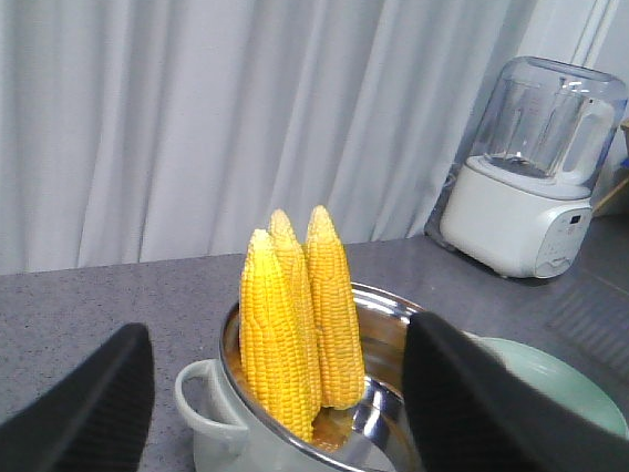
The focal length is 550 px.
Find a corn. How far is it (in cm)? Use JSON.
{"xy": [328, 268], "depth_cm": 49.1}
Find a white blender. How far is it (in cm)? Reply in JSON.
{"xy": [517, 213], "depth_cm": 91.0}
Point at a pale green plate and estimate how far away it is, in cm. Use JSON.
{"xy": [559, 381], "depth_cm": 68.6}
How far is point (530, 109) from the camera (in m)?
0.93
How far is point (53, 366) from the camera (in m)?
0.56
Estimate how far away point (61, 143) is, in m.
0.65
